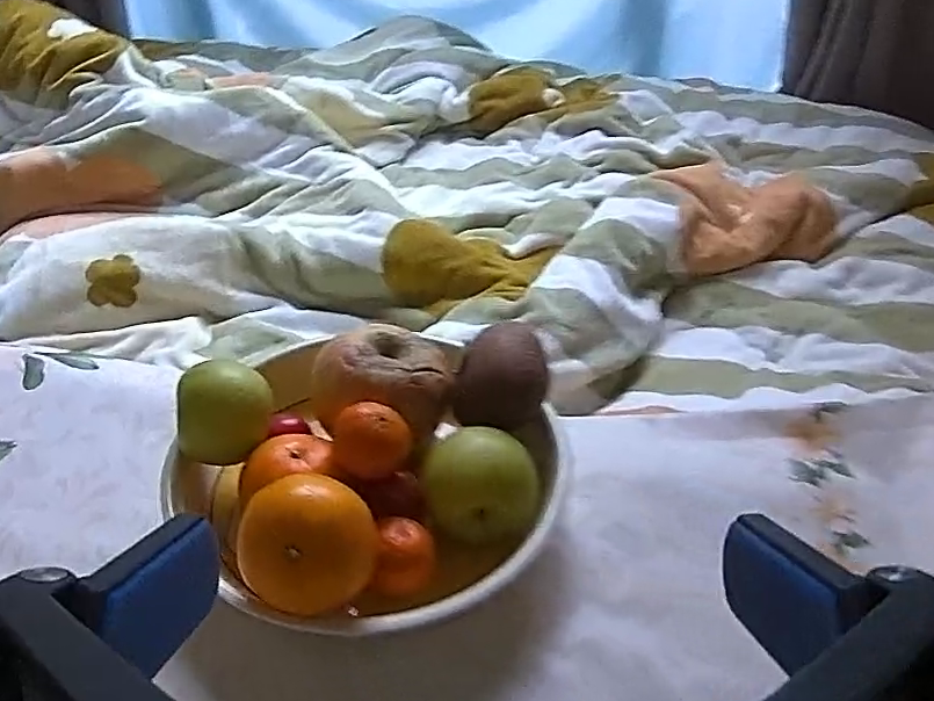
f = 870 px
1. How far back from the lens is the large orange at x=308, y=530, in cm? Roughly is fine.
Close to 33 centimetres.
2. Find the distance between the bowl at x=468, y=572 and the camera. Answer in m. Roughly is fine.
0.38 metres or so.
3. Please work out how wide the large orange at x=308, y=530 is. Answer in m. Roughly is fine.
Maybe 0.06 metres.
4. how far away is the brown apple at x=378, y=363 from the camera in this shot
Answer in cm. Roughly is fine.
Looks like 41 centimetres.
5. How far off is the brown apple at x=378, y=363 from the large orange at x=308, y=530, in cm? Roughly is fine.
Best guess: 11 centimetres.
